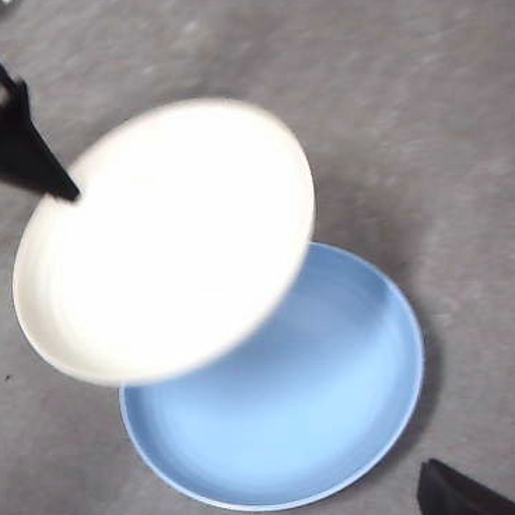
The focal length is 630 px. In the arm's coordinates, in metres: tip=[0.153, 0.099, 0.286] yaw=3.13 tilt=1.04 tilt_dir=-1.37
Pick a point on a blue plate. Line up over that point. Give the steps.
Blue plate: pixel (301, 402)
Spot straight below the gripper: below the image
Error right in the image ≈ -0.011 m
Error up in the image ≈ 0.159 m
Image right, in the arm's axes = (cos(yaw), sin(yaw)) = (cos(3.13), sin(3.13)) = (-1.000, 0.012)
Image up, in the arm's axes = (-sin(yaw), cos(yaw)) = (-0.012, -1.000)
Move = error right * image right + error up * image up = -0.011 * (-1.000, 0.012) + 0.159 * (-0.012, -1.000) = (0.009, -0.159) m
Goal = tip + move = (0.153, 0.099) + (0.009, -0.159) = (0.162, -0.060) m
Distance to move = sqrt(0.009^2 + (-0.159)^2) = 0.159 m
Already lined up (within 0.02 m)? 0.159 >= 0.02, so no
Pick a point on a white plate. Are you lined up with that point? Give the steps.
White plate: pixel (164, 241)
Spot straight below the gripper: below the image
Error right in the image ≈ -0.071 m
Error up in the image ≈ 0.228 m
Image right, in the arm's axes = (cos(yaw), sin(yaw)) = (cos(3.13), sin(3.13)) = (-1.000, 0.012)
Image up, in the arm's axes = (-sin(yaw), cos(yaw)) = (-0.012, -1.000)
Move = error right * image right + error up * image up = -0.071 * (-1.000, 0.012) + 0.228 * (-0.012, -1.000) = (0.068, -0.229) m
Goal = tip + move = (0.153, 0.099) + (0.068, -0.229) = (0.221, -0.130) m
Distance to move = sqrt(0.068^2 + (-0.229)^2) = 0.239 m
Lined up (within 0.02 m)? 0.239 >= 0.02, so no
